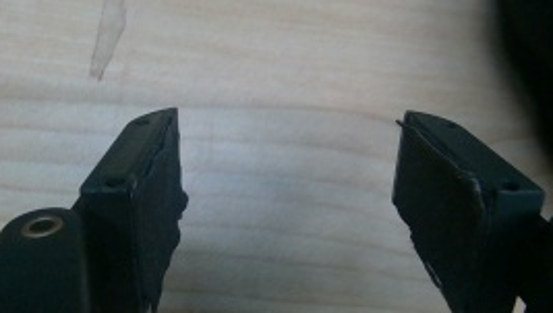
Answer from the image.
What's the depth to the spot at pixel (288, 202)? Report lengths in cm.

13.9 cm or so.

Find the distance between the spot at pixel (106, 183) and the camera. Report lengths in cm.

Roughly 7.3 cm.

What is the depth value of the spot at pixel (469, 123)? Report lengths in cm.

It's roughly 15.9 cm from the lens.

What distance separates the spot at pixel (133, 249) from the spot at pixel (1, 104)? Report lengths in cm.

My estimate is 9.7 cm.

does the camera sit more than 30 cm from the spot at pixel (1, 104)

nope

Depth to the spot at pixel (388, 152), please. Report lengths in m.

Depth: 0.151 m.

